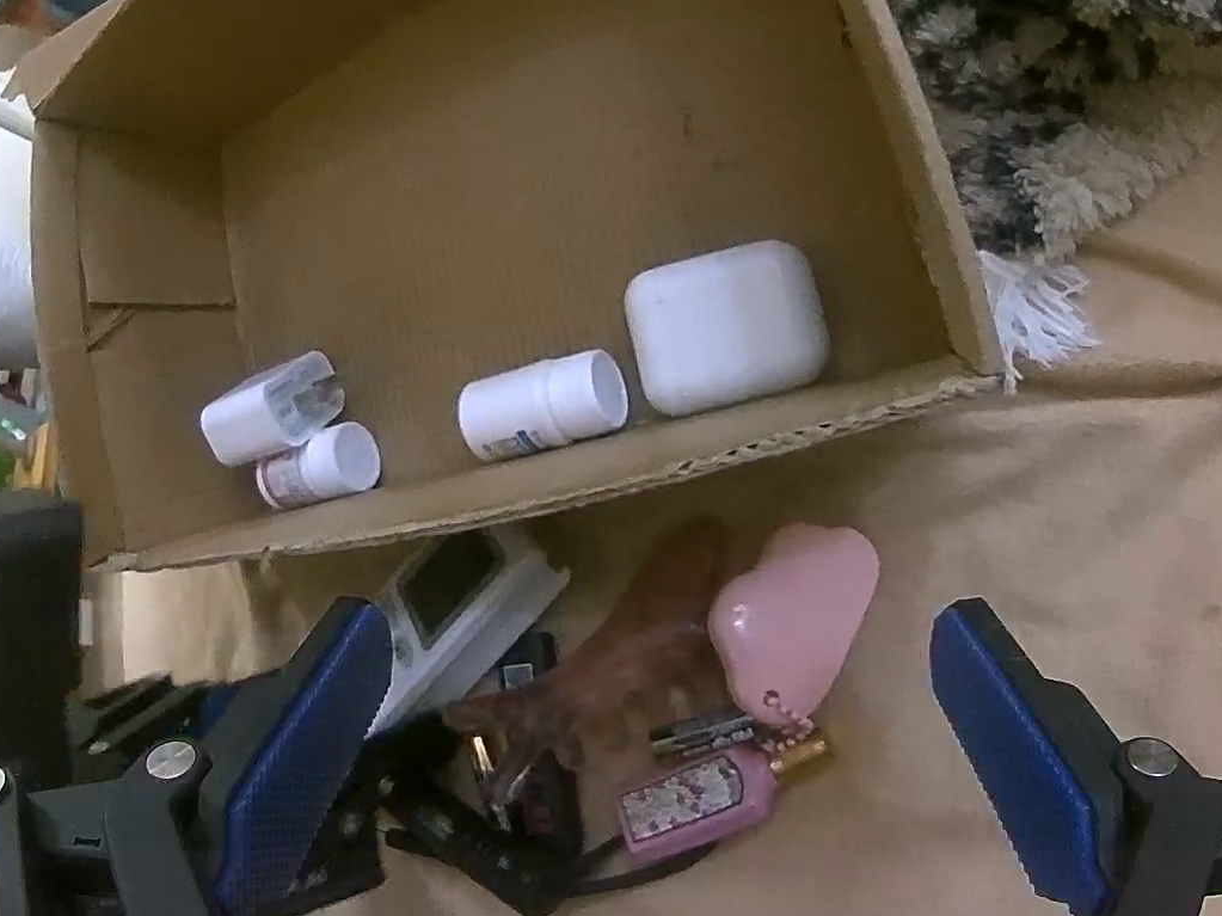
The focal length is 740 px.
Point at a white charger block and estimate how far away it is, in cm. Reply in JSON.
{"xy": [728, 326], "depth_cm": 19.9}
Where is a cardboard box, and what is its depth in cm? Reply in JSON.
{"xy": [554, 24], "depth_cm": 22.9}
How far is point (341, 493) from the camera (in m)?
0.25
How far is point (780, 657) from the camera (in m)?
0.17
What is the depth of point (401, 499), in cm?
19.8
